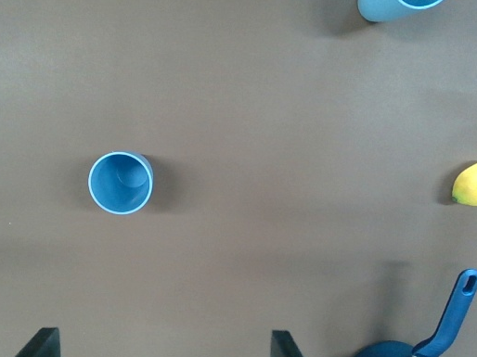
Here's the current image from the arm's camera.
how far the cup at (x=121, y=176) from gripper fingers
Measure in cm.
about 40.6 centimetres

